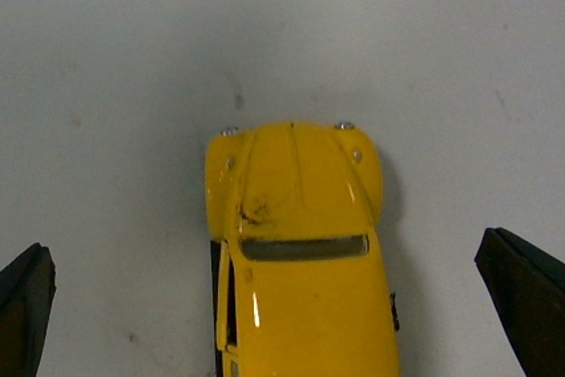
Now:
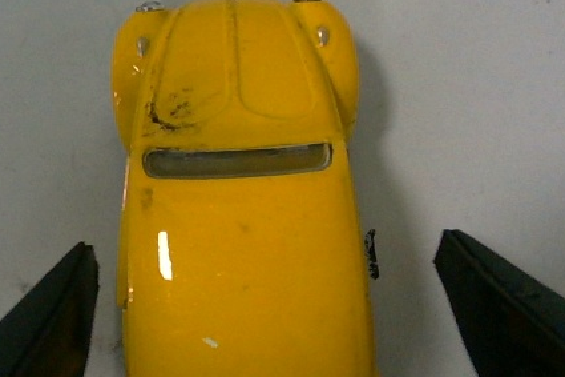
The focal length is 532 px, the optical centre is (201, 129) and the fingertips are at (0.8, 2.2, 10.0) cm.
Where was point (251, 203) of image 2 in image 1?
[318, 278]
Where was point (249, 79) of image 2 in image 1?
[308, 188]
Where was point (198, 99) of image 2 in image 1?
[273, 202]
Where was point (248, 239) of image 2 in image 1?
[318, 303]
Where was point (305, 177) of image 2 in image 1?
[352, 261]
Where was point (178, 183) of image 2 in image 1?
[268, 264]
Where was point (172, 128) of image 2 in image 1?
[256, 223]
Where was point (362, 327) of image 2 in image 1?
[393, 363]
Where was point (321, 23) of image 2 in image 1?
[355, 146]
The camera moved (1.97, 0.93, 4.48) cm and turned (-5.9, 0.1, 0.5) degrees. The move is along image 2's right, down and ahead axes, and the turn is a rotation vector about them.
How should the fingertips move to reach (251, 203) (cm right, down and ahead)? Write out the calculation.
Match in image 1: (318, 278)
Lens distortion: small
Without the rotation = (318, 278) rotated by (5.9, -0.1, -0.5) degrees = (315, 219)
Parallax in x = 315 − 251 = 64 px
Pixels from centre = 315 − 201 = 114 px
Depth = (focal length × move right − pixels from centre × move ahead) ÷ parallax = (532 × 1.97 − 114 × 4.48) ÷ 64 = (1048.04 − 510.72) ÷ 64 = 537.32 ÷ 64 = 8.4 cm
Right of the camera = (x − centre x) × depth ÷ focal length = (251 − 201) × 8.4 ÷ 532 = 0.8 cm
Down from the camera = (y − centre y) × depth ÷ focal length = (203 − 129) × 8.4 ÷ 532 = 1.2 cm
From the fingertips = (right, down, depth) − fingertips = (0.8, 1.2, 8.4) − (0.8, 2.2, 10.0) = (0.0, -1.0, -1.6) cm
If I closed now, would that point be between the fingertips? maybe
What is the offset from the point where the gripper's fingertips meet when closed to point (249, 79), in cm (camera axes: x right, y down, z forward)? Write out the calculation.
Match in image 1: (308, 188)
Lens distortion: small
Without the rotation = (308, 188) rotated by (5.9, -0.1, -0.5) degrees = (307, 132)
Parallax in x = 307 − 249 = 58 px
Pixels from centre = 307 − 201 = 106 px
Depth = (focal length × move right − pixels from centre × move ahead) ÷ parallax = (532 × 1.97 − 106 × 4.48) ÷ 58 = (1048.04 − 474.88) ÷ 58 = 573.16 ÷ 58 = 9.9 cm
Right of the camera = (x − centre x) × depth ÷ focal length = (249 − 201) × 9.9 ÷ 532 = 0.9 cm
Down from the camera = (y − centre y) × depth ÷ focal length = (79 − 129) × 9.9 ÷ 532 = -0.9 cm
From the fingertips = (right, down, depth) − fingertips = (0.9, -0.9, 9.9) − (0.8, 2.2, 10.0) = (0.1, -3.1, -0.1) cm
If I closed now, would that point be between the fingertips? no
